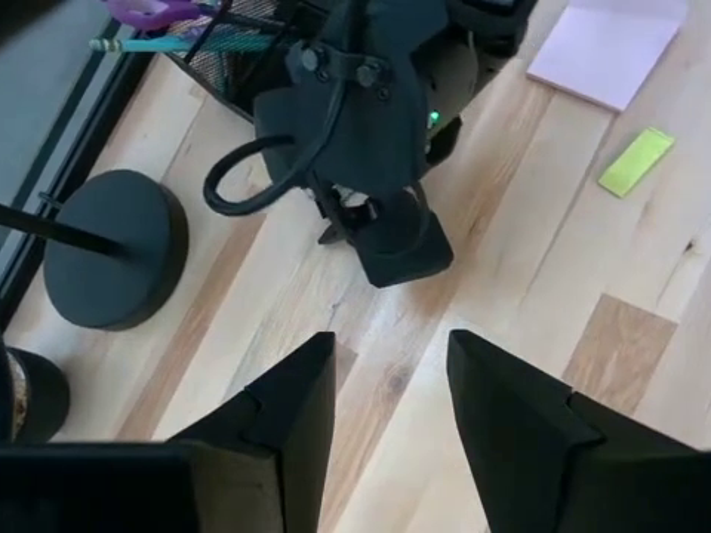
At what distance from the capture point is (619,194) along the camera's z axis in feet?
1.065

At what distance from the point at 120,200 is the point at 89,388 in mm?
178

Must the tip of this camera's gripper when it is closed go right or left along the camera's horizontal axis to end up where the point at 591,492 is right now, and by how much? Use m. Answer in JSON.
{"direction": "right", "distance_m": 0.018}

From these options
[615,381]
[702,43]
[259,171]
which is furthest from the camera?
[259,171]

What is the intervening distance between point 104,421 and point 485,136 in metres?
0.410

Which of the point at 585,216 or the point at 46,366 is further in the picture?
the point at 46,366

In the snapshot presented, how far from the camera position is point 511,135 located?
0.361 m

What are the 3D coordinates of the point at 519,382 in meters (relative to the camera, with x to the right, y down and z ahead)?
(0.026, 0.019, 0.077)

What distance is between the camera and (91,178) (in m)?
0.502

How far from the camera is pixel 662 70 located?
334 millimetres

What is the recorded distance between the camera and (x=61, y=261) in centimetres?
45.2

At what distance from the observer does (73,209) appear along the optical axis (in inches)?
18.13

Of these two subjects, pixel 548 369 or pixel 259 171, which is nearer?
pixel 548 369

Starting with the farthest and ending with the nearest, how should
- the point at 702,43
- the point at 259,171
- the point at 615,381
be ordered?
1. the point at 259,171
2. the point at 702,43
3. the point at 615,381

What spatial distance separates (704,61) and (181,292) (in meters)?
0.440

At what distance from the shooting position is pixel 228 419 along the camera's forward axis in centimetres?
6.5

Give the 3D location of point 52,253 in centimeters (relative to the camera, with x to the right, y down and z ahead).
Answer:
(-29.3, -1.2, 45.8)

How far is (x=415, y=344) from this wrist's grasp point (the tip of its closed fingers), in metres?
0.246

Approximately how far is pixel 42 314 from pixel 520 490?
1.761 ft

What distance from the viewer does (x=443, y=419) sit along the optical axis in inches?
13.09

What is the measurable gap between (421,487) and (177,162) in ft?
1.193

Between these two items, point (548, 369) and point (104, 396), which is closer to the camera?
point (548, 369)

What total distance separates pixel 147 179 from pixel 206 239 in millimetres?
79

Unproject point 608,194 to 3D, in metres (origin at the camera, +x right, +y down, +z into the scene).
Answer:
(0.173, -0.049, 0.329)

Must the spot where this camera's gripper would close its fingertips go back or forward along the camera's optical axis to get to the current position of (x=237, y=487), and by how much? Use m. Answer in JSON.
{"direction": "back", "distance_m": 0.068}

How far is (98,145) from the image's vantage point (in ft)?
1.644

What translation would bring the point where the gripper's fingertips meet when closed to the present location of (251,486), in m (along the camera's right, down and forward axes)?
(-0.019, 0.001, -0.065)
